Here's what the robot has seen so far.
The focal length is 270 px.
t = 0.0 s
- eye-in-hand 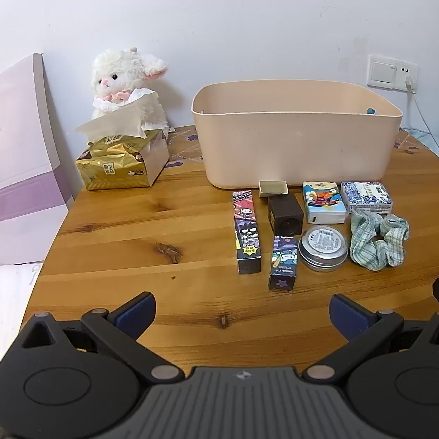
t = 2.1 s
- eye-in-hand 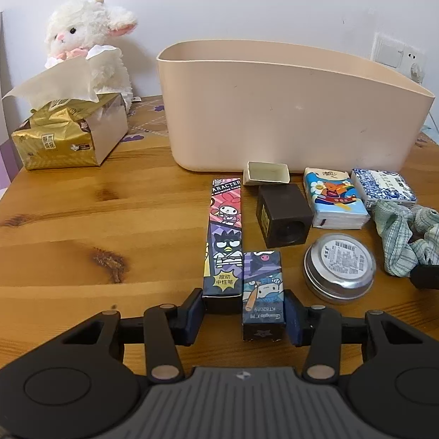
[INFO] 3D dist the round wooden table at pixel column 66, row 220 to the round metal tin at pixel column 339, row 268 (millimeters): 240
